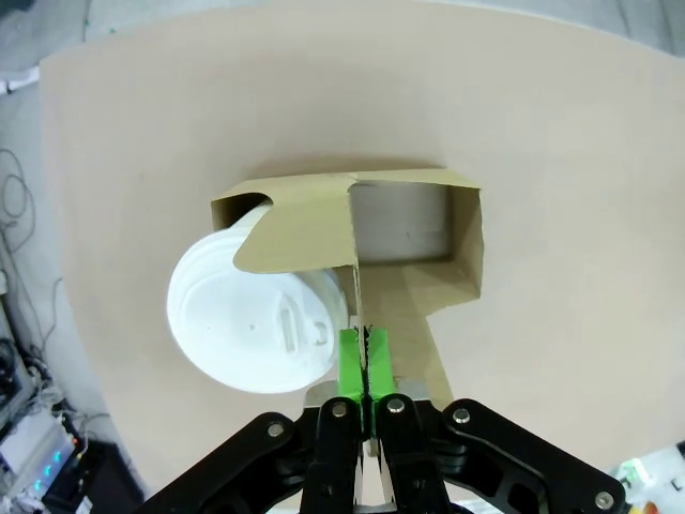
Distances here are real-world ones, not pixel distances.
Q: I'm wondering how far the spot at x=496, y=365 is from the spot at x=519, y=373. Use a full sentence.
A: The real-world distance between the spot at x=519, y=373 and the spot at x=496, y=365 is approximately 35 mm.
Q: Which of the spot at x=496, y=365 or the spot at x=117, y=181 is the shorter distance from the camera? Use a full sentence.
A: For the spot at x=496, y=365 versus the spot at x=117, y=181, closer to the camera is the spot at x=117, y=181.
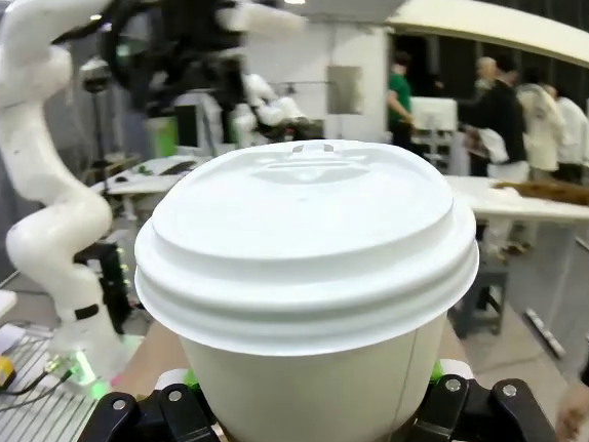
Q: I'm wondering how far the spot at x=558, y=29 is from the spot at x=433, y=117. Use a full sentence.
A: The real-world distance between the spot at x=433, y=117 and the spot at x=558, y=29 is approximately 4304 mm.
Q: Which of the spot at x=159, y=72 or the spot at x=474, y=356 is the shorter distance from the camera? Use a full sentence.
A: For the spot at x=159, y=72 versus the spot at x=474, y=356, closer to the camera is the spot at x=159, y=72.
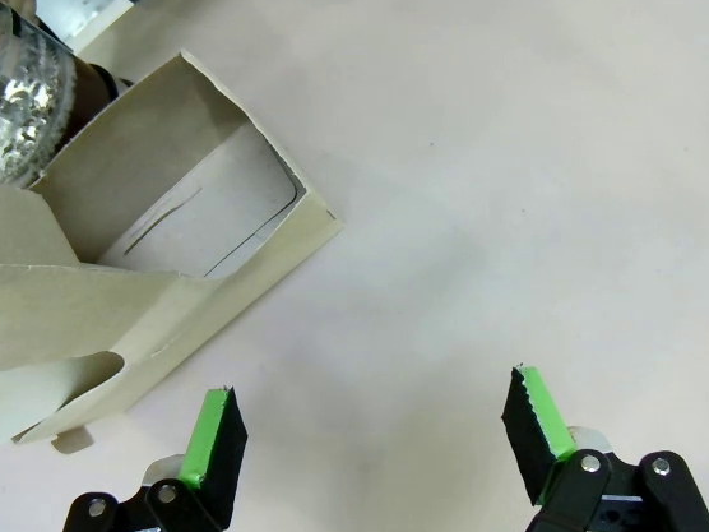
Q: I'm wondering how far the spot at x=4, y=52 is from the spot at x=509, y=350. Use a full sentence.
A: The real-world distance between the spot at x=509, y=350 and the spot at x=4, y=52 is approximately 277 mm.
